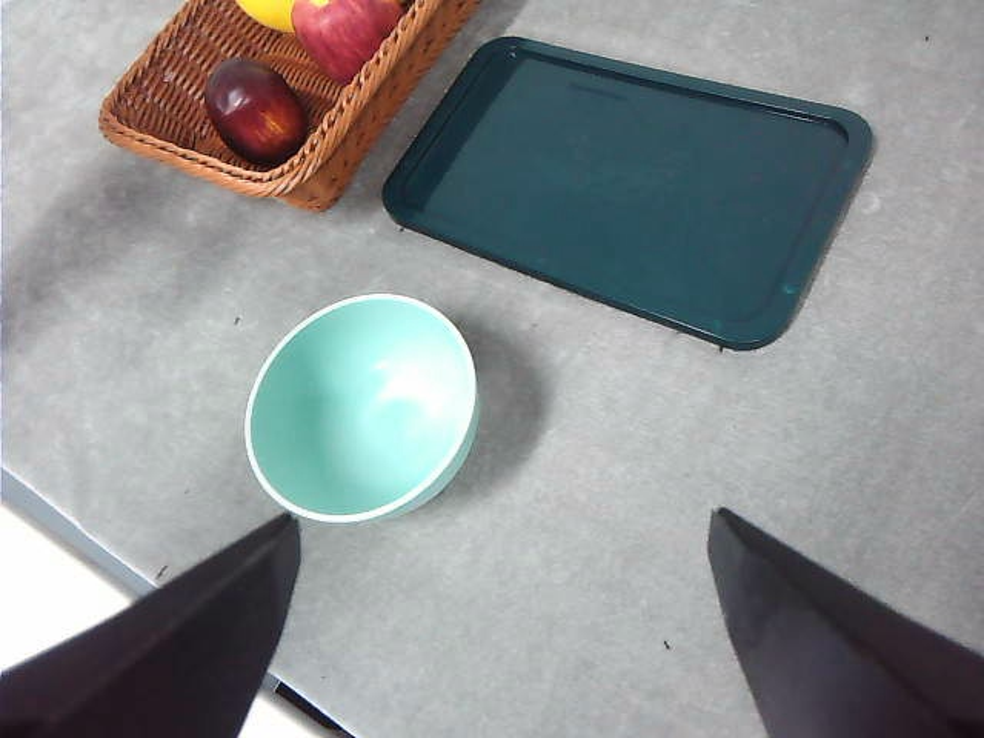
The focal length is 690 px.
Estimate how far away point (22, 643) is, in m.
0.390
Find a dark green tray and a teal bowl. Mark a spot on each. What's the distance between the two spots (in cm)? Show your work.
Dark green tray: at (632, 185), depth ~ 41.8 cm
Teal bowl: at (363, 406), depth ~ 40.0 cm
Gap across the image ~ 20.7 cm
Depth gap = 41.8 - 40.0 = 1.8 cm
Distance = sqrt(gap across the image**2 + depth gap**2) = sqrt(20.7**2 + 1.8**2) = 20.8 cm
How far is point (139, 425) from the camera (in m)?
0.435
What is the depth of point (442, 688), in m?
0.328
